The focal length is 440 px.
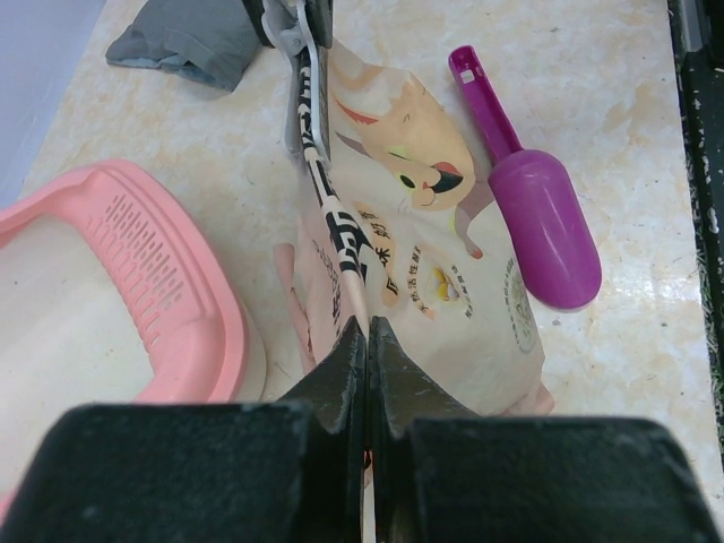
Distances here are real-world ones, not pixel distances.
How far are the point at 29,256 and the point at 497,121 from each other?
1.376 ft

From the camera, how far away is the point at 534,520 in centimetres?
2.9

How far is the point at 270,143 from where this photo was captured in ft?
1.44

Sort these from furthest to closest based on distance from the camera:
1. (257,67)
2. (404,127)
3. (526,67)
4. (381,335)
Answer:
(257,67) → (526,67) → (404,127) → (381,335)

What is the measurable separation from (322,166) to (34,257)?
1.196 feet

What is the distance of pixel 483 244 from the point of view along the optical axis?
217 mm

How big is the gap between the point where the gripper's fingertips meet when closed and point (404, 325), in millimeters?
15

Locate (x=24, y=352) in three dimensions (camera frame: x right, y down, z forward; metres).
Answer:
(-0.341, 0.080, 0.434)

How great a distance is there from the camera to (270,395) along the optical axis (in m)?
0.34

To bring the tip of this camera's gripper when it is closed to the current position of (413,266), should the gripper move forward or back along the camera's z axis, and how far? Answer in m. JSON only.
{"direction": "forward", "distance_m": 0.022}

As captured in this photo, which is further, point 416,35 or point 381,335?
point 416,35

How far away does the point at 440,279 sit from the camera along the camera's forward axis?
0.18 meters

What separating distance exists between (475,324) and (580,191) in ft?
0.64

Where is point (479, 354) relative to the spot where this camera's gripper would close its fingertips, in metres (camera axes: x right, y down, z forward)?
(0.046, 0.016, 0.037)

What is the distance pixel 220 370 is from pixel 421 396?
212 mm

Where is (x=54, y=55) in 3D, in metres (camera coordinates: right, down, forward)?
(-0.435, -0.301, 0.608)

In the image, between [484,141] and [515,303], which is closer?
[515,303]

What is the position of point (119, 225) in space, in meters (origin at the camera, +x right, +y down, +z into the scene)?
(-0.187, -0.035, 0.331)

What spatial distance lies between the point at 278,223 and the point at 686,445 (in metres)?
0.33

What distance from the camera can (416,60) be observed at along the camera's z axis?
417mm

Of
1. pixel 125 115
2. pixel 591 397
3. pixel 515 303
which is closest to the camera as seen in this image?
pixel 515 303

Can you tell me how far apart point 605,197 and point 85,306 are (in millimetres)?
472

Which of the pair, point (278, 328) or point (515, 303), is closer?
point (515, 303)

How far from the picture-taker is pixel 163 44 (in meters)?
0.47

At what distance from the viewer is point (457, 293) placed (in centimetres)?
18.3

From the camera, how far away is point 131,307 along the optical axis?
30.8 cm

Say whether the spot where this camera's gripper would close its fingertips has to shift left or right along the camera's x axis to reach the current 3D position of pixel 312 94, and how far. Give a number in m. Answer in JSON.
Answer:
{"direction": "left", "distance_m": 0.025}
